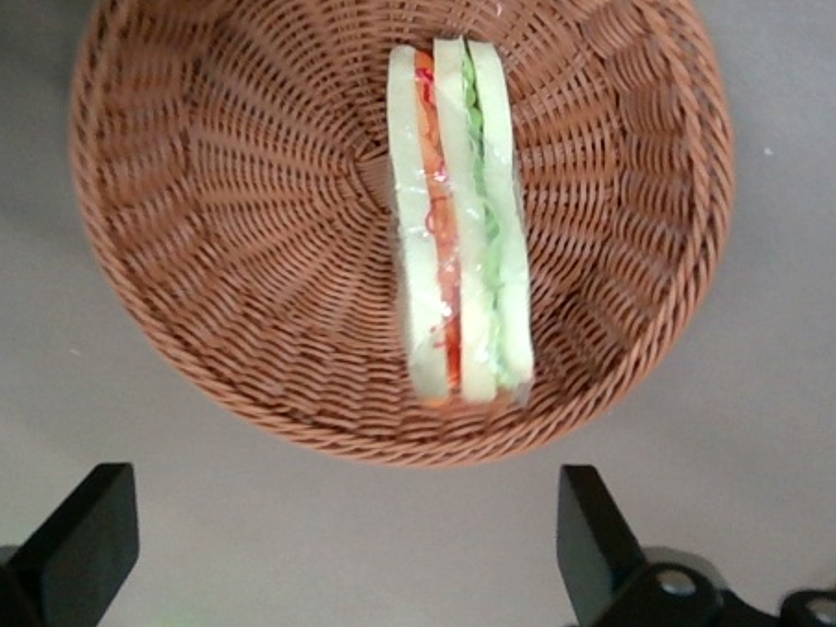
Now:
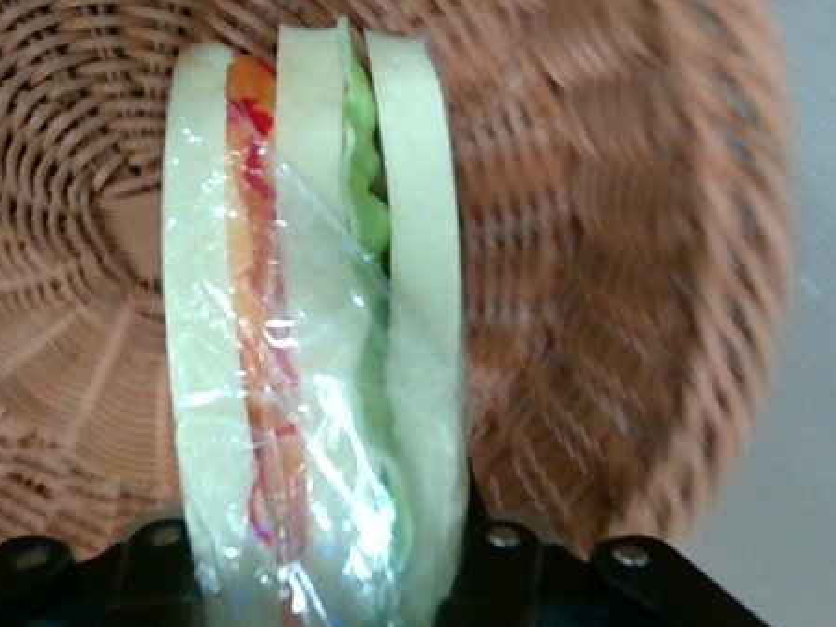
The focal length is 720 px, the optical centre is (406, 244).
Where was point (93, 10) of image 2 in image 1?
[355, 60]
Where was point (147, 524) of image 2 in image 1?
on the gripper
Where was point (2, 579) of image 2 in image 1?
on the gripper
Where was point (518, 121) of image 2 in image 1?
[584, 80]
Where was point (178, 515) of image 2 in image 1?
on the gripper
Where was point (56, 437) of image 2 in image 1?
[324, 328]
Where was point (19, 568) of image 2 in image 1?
on the gripper
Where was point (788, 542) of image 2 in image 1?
[794, 327]
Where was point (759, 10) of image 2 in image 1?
[687, 3]
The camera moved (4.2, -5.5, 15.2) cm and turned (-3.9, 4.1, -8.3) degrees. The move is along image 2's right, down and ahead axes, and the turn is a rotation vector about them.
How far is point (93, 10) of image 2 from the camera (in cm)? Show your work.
In image 1: (355, 60)
Lens distortion: small
With the camera's turn undone = (355, 60) rotated by (3.9, -4.1, 8.3) degrees = (333, -4)
Disparity in x = 333 - 93 = 240 px
Pixels from centre = 333 - 406 = -73 px
Depth = (focal length * move right - pixels from centre * move ahead) / disparity = (720 * 4.2 - (-73) * 15.2) / 240 = (3024 - (-1109.6)) / 240 = 4133.6 / 240 = 17.2 cm
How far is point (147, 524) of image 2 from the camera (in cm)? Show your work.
In image 1: it moves with the camera, so can't triangulate
Depth ~ 11.9 cm
